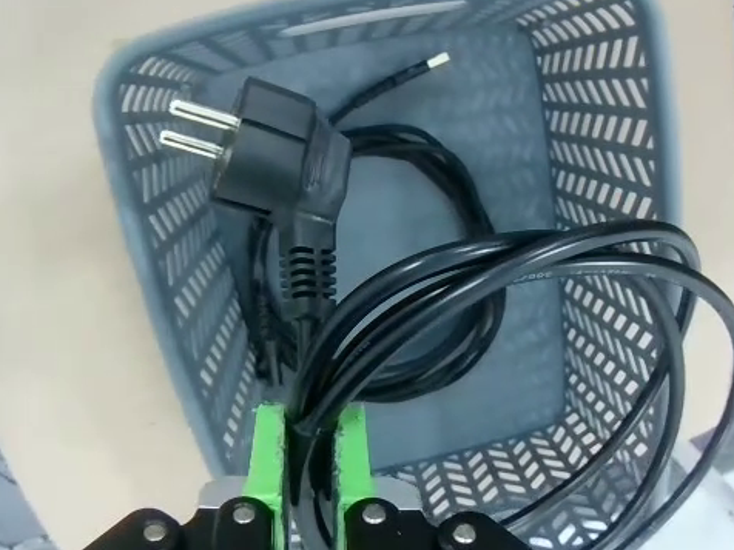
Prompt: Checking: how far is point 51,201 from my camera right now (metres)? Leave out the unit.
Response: 0.308

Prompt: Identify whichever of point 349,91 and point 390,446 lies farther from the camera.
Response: point 390,446

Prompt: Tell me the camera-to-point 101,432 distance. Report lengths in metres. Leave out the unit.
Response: 0.358

